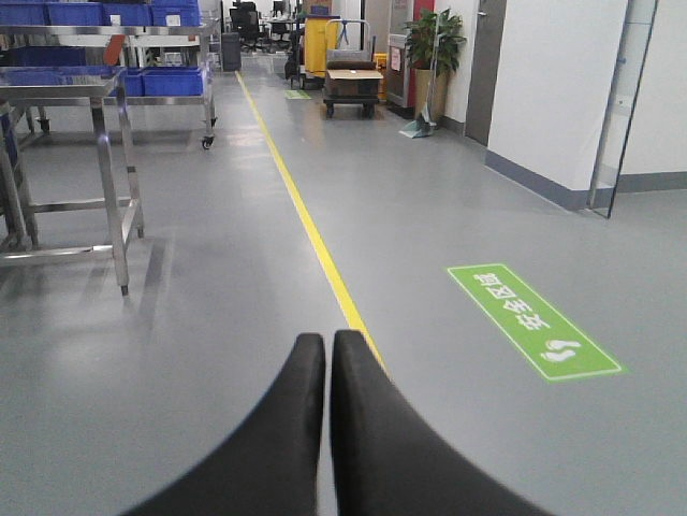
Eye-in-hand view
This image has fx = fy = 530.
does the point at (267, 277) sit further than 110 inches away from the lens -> No.
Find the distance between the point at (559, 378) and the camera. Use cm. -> Around 160.3 centimetres.
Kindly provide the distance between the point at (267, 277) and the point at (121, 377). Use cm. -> Around 73.3 centimetres.
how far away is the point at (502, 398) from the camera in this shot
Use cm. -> Around 151.7 centimetres.
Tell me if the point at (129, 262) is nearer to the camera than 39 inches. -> No.
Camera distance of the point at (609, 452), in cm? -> Around 134.0 centimetres.
